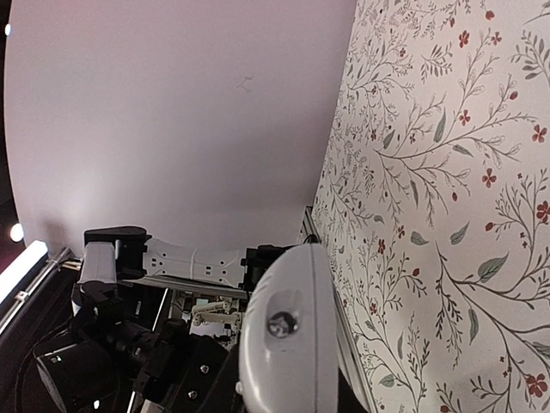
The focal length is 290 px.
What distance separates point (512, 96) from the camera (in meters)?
0.153

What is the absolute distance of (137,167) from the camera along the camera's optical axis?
69.1 cm

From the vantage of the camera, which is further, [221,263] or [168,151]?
[168,151]

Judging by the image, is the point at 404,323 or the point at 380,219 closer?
the point at 404,323

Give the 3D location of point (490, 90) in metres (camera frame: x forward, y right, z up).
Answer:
(0.176, 0.168, 0.090)

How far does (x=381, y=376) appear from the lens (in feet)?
0.905

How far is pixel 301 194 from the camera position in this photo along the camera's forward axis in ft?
2.454

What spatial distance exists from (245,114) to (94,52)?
0.420m

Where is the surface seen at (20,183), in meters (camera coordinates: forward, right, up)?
(0.674, -0.803, 0.068)

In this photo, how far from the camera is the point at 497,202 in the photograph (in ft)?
0.551

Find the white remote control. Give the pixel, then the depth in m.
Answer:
[288, 335], 0.050 m

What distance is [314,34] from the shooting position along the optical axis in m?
0.583

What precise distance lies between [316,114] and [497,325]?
23.47 inches

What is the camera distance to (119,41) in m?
0.554

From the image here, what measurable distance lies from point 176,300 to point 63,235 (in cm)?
49.0

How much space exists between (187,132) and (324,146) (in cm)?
33.1

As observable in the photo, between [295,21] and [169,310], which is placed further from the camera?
[169,310]

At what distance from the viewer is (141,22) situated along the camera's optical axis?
21.33 inches
